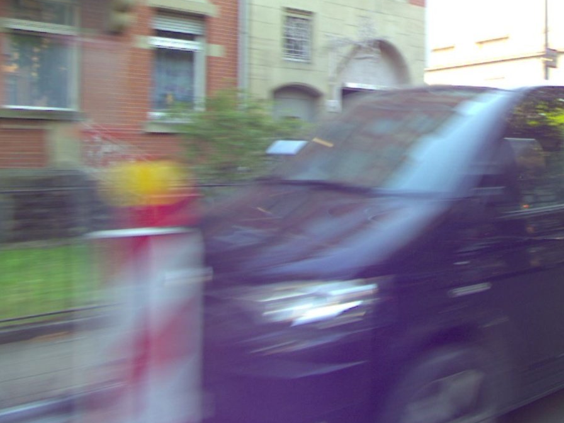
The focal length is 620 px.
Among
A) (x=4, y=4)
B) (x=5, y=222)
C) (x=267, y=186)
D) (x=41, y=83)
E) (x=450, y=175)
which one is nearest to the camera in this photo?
(x=450, y=175)

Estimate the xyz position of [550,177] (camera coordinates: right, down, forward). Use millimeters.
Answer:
(1582, -186, 3497)

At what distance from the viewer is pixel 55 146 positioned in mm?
9662

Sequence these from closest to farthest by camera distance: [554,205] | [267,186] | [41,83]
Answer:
[554,205]
[267,186]
[41,83]

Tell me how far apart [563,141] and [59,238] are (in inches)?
314

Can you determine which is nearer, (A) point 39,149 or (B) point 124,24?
(A) point 39,149

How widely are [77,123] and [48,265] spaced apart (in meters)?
3.15

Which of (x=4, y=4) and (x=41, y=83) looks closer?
(x=4, y=4)

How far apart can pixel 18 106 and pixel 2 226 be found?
104 inches

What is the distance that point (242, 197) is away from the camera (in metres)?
3.34

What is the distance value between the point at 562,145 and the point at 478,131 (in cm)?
95

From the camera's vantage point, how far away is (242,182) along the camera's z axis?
406 centimetres

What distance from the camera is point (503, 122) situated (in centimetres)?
289

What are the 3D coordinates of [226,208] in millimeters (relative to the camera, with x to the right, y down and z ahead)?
(-273, -24, 3336)

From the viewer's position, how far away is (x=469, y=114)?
10.2ft

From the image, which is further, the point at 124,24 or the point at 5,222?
the point at 124,24

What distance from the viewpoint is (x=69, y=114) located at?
380 inches

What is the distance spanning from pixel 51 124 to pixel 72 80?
6.90ft

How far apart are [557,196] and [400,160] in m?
1.02

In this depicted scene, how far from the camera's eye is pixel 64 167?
9748mm

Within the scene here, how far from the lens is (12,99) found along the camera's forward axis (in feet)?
37.1

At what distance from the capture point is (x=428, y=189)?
109 inches

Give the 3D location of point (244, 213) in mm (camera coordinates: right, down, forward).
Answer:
(-173, 1, 3148)
